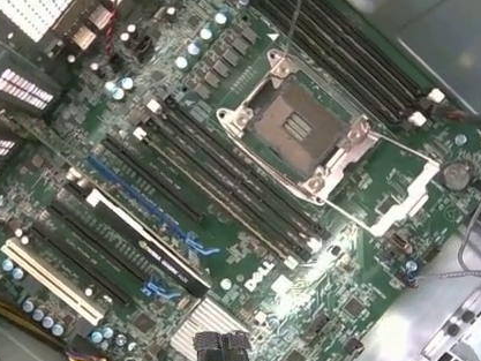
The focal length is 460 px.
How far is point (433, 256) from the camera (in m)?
0.34
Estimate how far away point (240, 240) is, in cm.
33.3
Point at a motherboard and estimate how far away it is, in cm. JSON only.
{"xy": [246, 168], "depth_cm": 32.6}
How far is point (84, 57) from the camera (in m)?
0.32
